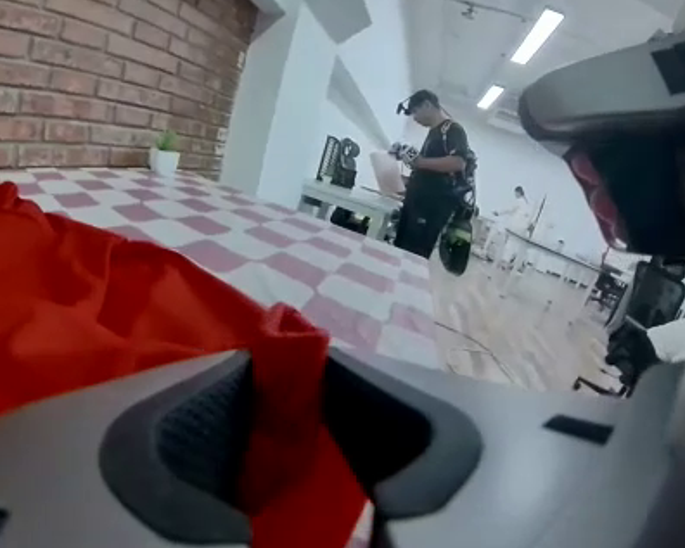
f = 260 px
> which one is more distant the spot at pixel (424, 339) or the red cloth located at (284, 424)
spot at pixel (424, 339)
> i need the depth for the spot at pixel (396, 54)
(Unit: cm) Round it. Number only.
236
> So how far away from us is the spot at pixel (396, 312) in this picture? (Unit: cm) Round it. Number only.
33
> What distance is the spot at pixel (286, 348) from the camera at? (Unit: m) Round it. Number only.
0.11
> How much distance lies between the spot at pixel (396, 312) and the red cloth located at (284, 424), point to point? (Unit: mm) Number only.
241
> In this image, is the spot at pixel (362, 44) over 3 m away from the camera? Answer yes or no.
No
